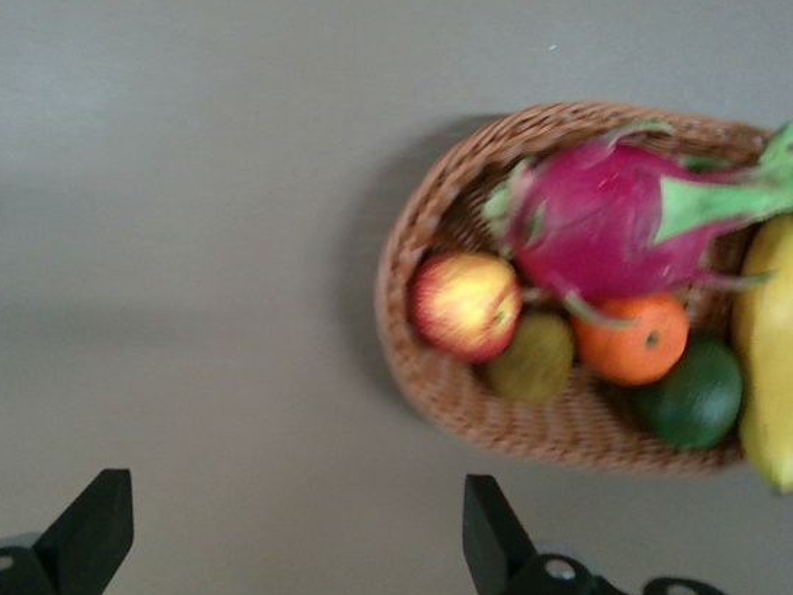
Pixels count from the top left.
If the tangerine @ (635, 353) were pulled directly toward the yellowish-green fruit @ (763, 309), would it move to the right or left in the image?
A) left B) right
B) right
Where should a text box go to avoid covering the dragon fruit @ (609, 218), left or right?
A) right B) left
B) left
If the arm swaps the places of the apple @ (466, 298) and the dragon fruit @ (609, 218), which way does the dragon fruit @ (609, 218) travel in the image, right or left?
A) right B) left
B) left
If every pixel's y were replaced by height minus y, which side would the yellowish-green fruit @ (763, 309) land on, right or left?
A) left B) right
B) right
